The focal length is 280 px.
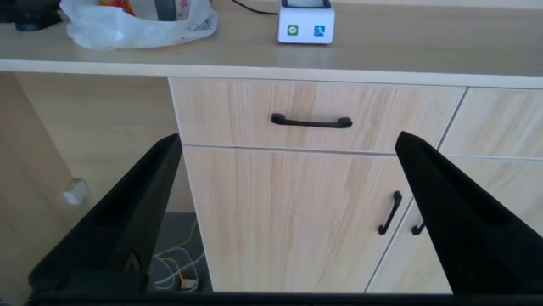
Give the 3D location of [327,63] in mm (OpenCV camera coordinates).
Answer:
(83, -131, 403)

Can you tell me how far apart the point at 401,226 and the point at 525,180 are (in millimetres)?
243

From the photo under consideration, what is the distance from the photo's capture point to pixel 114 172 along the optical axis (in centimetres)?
112.4

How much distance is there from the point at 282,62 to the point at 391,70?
0.499 feet

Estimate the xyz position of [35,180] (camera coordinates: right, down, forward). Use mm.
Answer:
(-903, 103, 1056)

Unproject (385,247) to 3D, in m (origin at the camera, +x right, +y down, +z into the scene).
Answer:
(0.265, 0.217, 0.641)

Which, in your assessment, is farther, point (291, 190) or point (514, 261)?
point (291, 190)

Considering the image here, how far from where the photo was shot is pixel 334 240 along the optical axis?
0.626 meters

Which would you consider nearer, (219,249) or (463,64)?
(463,64)

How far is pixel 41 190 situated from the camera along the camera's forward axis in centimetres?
108.6

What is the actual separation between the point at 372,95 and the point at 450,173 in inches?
13.11

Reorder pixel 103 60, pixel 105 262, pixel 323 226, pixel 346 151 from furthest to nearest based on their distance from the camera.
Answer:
pixel 323 226, pixel 346 151, pixel 103 60, pixel 105 262

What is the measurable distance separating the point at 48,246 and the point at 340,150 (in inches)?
51.25

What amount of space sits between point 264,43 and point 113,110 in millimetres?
707

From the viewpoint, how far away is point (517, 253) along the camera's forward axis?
6.7 cm

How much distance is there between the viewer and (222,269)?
709 mm

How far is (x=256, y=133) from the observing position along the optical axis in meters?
0.447

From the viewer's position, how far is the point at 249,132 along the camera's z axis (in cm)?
44.6

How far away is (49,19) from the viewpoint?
1.668ft

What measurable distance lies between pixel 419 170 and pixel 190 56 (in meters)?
0.376

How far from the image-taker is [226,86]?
0.394 m

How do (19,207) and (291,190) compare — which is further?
(19,207)

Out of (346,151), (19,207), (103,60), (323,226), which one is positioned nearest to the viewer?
(103,60)
